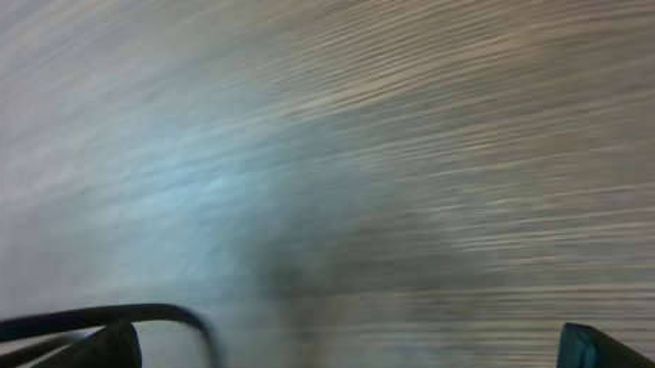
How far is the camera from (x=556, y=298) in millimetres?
163

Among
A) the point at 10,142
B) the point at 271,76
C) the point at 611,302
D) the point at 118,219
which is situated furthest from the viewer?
the point at 10,142

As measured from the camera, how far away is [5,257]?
328 millimetres

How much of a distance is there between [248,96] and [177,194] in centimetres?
6.7

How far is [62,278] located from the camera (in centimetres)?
29.6

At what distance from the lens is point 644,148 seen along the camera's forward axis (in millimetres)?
156

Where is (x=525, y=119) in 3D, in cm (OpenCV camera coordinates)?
(7.8, -2.5, 17.7)

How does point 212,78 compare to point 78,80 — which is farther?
point 78,80

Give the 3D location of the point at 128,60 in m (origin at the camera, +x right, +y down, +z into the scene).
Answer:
(-0.125, -0.078, 0.298)

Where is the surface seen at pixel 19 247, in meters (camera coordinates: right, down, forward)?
(-0.205, 0.042, 0.322)

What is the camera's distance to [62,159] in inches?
12.39

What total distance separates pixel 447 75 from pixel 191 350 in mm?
182

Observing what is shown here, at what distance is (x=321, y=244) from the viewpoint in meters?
0.212

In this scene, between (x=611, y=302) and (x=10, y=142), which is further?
(x=10, y=142)

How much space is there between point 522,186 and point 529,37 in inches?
2.39

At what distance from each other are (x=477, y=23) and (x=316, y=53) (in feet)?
0.259

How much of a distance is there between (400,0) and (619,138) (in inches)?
4.38

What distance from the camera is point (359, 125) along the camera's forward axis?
0.696ft

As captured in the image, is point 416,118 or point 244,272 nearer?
point 416,118

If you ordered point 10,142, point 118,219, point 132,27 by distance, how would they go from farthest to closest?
point 10,142, point 132,27, point 118,219

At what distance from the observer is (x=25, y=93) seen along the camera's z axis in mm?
349

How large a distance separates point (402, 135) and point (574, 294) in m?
0.091

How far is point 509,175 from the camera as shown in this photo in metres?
0.177
